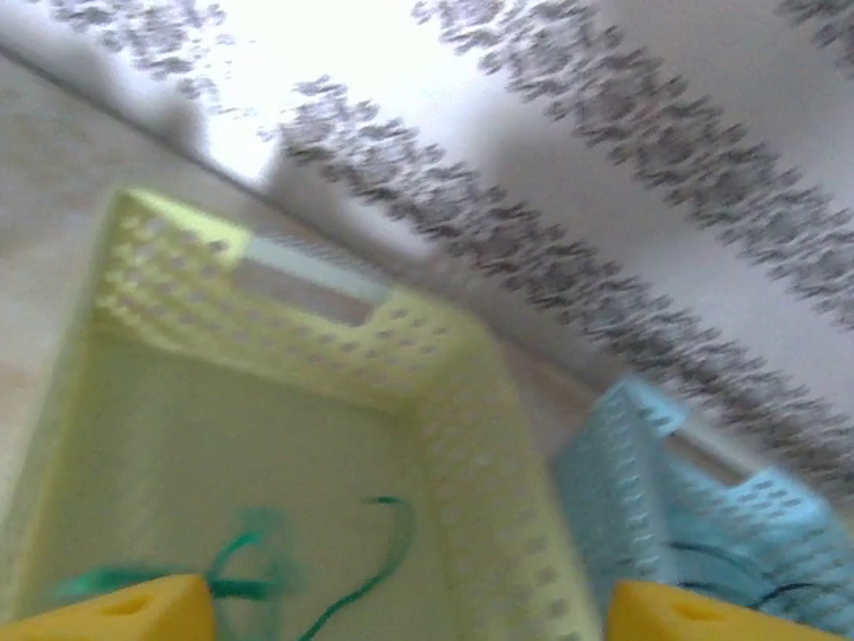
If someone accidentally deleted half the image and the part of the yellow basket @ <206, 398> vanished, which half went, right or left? left
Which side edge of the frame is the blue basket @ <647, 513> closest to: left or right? right
